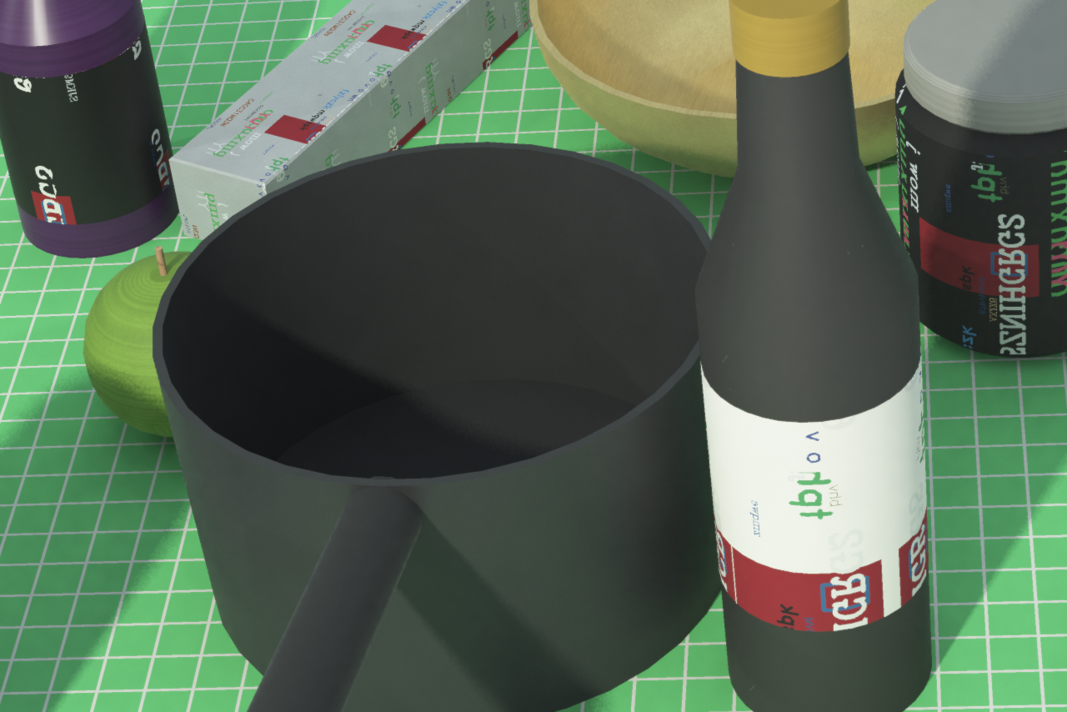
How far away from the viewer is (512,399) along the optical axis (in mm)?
1037

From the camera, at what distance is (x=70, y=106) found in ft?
3.597

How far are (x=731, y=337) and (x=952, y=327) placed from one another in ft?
0.718

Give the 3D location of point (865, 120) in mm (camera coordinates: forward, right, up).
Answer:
(1066, 113, 80)

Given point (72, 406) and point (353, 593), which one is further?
point (72, 406)

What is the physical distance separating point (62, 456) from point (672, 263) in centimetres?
22.1

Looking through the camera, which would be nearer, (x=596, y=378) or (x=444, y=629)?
(x=444, y=629)

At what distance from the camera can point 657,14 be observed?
119.8 centimetres

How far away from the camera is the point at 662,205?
96.3 centimetres

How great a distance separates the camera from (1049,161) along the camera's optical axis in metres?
0.979

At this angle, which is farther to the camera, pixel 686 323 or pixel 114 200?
pixel 114 200

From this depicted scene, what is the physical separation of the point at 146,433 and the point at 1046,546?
302 mm

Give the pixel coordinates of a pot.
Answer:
(441,376)

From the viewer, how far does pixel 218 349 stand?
0.982 metres

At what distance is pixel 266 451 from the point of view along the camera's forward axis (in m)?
1.019

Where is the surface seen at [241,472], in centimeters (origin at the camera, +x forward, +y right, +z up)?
(88.5, -8.2, -3.3)

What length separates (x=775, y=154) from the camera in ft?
2.631

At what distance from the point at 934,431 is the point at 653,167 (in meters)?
0.186
